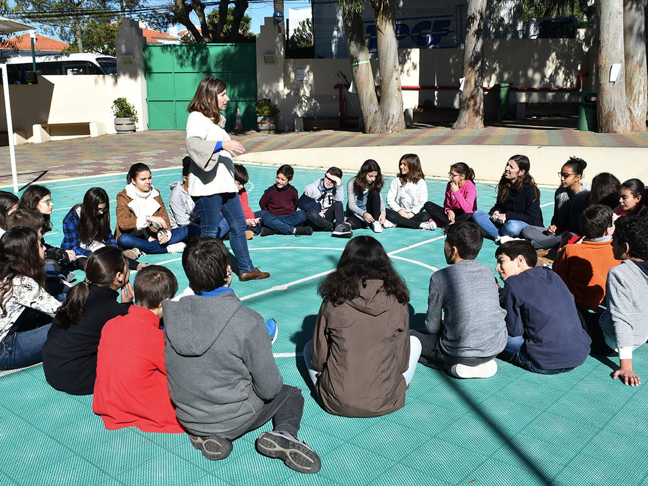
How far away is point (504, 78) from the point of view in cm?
2175

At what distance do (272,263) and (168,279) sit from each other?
11.1 ft

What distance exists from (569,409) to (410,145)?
11.0 m

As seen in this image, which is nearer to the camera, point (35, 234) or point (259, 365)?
point (259, 365)

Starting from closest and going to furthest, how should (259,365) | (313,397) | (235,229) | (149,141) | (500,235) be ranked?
1. (259,365)
2. (313,397)
3. (235,229)
4. (500,235)
5. (149,141)

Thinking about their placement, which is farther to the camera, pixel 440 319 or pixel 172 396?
pixel 440 319

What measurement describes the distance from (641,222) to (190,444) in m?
2.91

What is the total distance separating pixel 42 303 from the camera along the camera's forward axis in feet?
12.4

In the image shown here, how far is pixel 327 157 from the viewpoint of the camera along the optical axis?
14437 mm

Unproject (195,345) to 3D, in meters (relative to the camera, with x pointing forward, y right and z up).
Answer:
(2.85, -0.59, -0.47)

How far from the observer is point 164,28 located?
33.7m

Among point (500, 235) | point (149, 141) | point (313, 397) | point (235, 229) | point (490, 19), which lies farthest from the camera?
point (490, 19)

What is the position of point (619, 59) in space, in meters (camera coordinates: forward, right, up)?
(14.06, 6.69, 4.16)

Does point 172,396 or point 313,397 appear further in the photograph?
point 313,397

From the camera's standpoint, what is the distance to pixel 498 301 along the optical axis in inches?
144

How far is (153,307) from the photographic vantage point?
3276mm

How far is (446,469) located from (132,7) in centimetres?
3266

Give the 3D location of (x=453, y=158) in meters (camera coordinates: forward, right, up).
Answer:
(12.99, 2.70, 1.77)

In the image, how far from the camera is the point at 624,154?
11.2 m

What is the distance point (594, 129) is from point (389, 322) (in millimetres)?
14489

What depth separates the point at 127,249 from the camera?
6.76 m

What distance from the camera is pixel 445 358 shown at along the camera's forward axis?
3825 mm

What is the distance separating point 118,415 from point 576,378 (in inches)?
106
